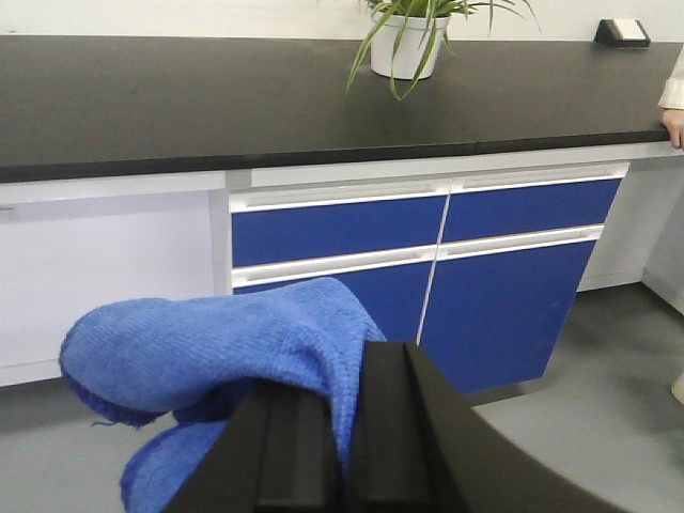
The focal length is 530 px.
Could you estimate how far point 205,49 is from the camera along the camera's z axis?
127.4 cm

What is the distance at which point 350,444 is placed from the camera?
89 millimetres

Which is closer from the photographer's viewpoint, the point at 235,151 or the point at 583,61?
the point at 235,151

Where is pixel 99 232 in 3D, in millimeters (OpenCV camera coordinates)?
(-538, -15, 1188)

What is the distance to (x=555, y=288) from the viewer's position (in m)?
1.206

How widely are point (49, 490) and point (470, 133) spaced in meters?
1.139

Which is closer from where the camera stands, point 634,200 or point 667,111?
point 667,111

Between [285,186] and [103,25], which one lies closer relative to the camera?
[285,186]

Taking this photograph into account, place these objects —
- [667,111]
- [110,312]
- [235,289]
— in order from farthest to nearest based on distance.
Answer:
[667,111] → [235,289] → [110,312]

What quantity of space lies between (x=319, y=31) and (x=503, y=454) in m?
1.510

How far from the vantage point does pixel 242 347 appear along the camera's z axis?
10.3 centimetres

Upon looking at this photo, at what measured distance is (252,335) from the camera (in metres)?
0.105

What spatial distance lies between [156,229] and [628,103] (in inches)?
42.75

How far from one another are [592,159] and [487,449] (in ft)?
3.436

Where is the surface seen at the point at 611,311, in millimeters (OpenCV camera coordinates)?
(916, 246, 1828)

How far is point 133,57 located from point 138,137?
451 mm

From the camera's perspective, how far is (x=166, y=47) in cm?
125.4

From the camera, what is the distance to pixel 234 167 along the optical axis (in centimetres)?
79.8

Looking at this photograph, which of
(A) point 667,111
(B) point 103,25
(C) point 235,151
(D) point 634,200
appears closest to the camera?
(C) point 235,151

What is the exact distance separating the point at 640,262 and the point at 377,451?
2.131 m

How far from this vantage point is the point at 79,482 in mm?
1169

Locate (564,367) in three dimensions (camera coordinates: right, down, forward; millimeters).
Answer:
(649, 374, 1569)

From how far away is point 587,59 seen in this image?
1513mm
